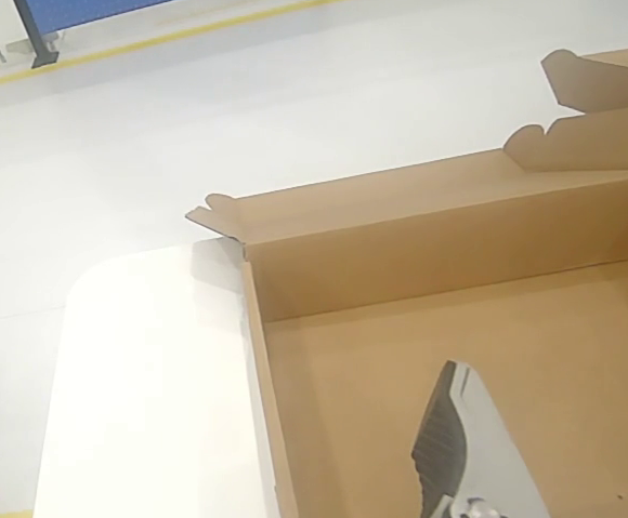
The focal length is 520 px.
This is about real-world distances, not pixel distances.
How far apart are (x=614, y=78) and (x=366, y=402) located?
1.221ft

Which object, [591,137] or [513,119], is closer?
[591,137]

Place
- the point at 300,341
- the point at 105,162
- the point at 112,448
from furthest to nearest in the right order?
the point at 105,162
the point at 300,341
the point at 112,448

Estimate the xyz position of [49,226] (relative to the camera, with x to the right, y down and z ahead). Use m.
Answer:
(-0.919, -0.131, 1.719)

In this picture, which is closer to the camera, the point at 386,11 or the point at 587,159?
the point at 587,159

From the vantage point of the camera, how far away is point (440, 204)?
407 mm

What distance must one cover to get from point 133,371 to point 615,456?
1.060 feet

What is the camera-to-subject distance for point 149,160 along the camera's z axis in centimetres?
197.9

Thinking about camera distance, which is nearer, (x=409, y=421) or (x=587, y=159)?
(x=409, y=421)

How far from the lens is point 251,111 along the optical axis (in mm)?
2188

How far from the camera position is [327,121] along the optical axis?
2.078 m

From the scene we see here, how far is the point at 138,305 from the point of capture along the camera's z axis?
1.442ft

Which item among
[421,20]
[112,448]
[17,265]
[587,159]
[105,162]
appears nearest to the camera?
[112,448]

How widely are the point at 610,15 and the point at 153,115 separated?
195.2 cm

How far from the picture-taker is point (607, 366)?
0.377 metres

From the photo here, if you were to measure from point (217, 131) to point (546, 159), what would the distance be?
5.868ft

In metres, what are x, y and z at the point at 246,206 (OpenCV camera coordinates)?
(-0.056, -0.044, 0.443)

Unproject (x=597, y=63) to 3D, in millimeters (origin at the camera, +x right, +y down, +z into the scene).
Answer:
(251, -173, 551)

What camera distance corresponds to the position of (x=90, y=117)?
2.275 meters

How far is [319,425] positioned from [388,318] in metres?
0.107

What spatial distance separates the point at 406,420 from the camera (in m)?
0.347

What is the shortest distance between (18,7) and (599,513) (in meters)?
3.244

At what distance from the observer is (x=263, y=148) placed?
6.502ft
